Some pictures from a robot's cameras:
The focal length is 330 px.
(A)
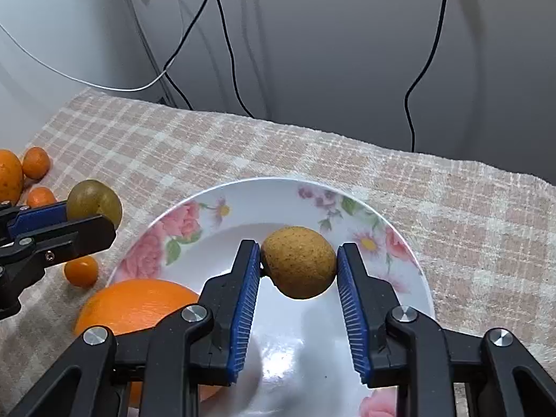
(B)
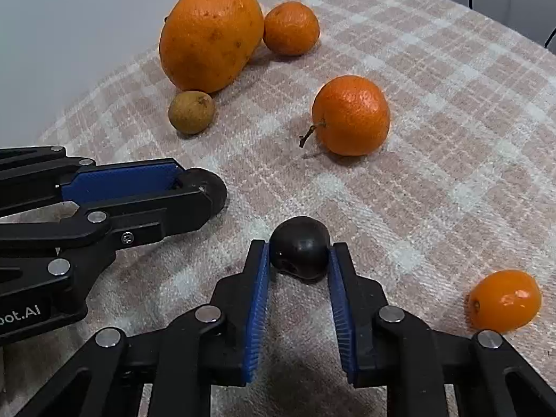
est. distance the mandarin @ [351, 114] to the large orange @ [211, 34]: 3.4 inches
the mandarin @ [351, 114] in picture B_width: 1.4 inches
